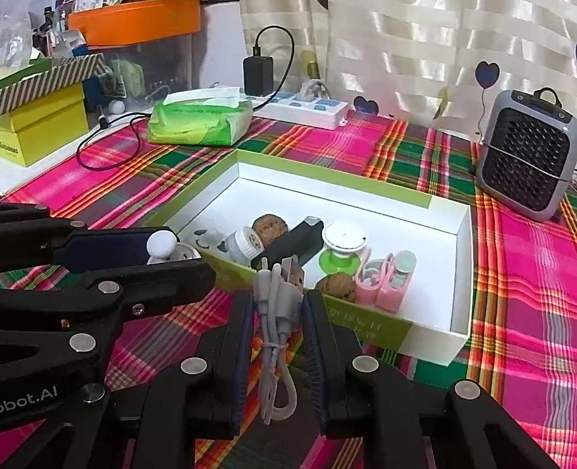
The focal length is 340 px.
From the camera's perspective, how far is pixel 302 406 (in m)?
0.176

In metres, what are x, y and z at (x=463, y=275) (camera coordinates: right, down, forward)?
(0.133, 0.032, 0.229)

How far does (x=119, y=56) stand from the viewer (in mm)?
504

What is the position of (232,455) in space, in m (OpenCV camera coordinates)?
(-0.028, 0.119, 0.150)

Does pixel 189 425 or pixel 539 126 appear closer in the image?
pixel 189 425

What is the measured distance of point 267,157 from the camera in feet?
1.089

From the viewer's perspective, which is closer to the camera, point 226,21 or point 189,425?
point 189,425

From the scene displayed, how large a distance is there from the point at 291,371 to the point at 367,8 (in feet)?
1.642

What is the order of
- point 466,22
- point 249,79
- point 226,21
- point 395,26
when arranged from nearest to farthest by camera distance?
point 466,22 < point 395,26 < point 249,79 < point 226,21

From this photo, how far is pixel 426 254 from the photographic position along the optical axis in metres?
0.275

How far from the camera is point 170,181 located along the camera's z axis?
0.361 m

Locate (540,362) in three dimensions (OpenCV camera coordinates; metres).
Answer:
(0.188, 0.098, 0.183)

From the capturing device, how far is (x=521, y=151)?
300 mm

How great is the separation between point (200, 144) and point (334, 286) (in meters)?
0.302

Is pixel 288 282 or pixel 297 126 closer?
pixel 288 282

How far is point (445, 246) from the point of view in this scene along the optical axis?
0.281m

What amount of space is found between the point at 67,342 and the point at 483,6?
0.548 metres

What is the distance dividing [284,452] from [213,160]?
334 millimetres

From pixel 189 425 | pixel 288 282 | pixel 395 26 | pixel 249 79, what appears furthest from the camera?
pixel 249 79

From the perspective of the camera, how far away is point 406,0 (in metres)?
0.400

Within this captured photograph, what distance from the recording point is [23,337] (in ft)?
0.199

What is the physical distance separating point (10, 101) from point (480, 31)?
686mm

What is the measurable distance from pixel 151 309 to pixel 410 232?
0.247m
